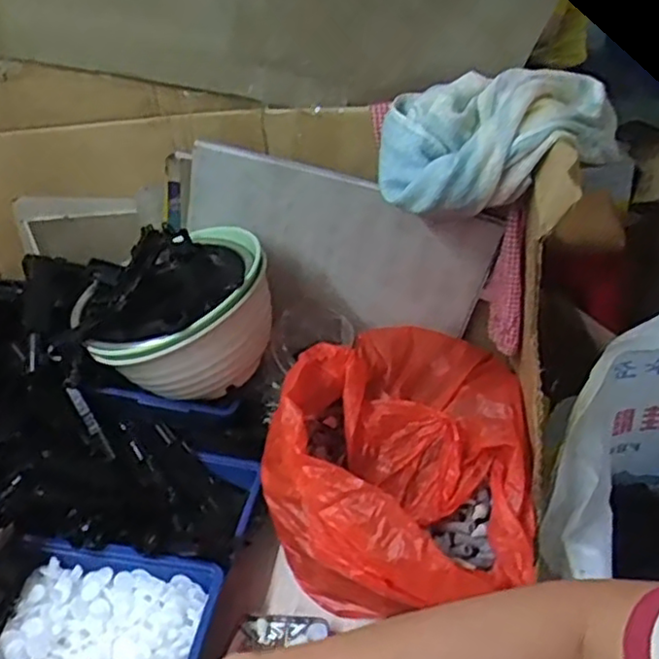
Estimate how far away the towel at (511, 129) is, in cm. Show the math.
Edges: (377, 174), (608, 98)
True size ~ 19.2 cm
Apparent size = sqrt((608 - 377)**2 + (174 - 98)**2) = 243 px
Focal length ~ 690 px
Distance from the camera = focal length * true size / apparent size = 690 * 19.2 / 243 = 54.5 cm
